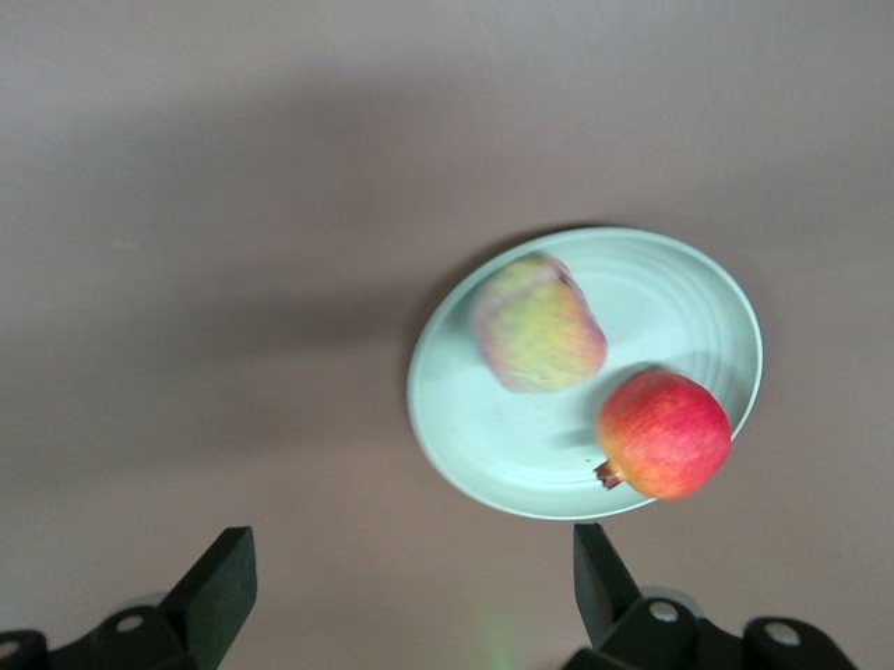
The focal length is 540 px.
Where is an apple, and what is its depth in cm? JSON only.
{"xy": [668, 434], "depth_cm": 31.2}
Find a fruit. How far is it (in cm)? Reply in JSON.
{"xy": [538, 324], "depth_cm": 26.6}
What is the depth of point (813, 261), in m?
0.332
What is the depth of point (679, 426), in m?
0.312
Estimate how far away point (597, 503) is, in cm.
40.6
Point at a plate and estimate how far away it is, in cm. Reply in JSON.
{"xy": [671, 300], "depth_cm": 33.8}
